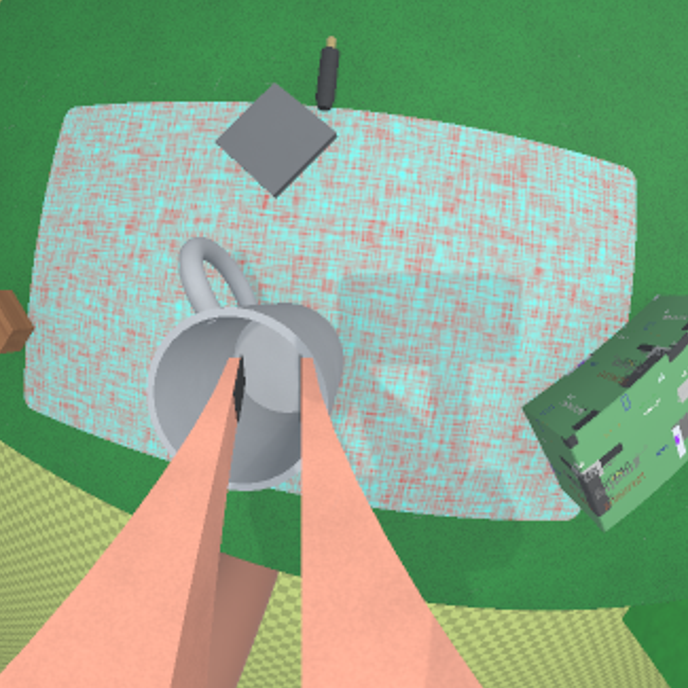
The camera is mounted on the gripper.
**From this vantage point, how far off is the mug at (x=265, y=369)?**
About 231 millimetres.

**Could you work out the distance between the tile at (x=276, y=140) and the plug at (x=327, y=75)?**
About 50 millimetres.

**From the camera's point of view, is the box at (x=640, y=405) or the block at (x=5, y=320) farther away?**
The block.

**At what distance from the camera does the tile at (x=276, y=140) appear?**
About 212 millimetres.

**Depth reading at the plug at (x=327, y=75)?**
About 202 millimetres.

**From where this photo was taken, how far away is point (x=492, y=490)?**
About 237 millimetres.

**Which one's nearer, point (x=650, y=276) or point (x=202, y=244)?**
Point (x=202, y=244).

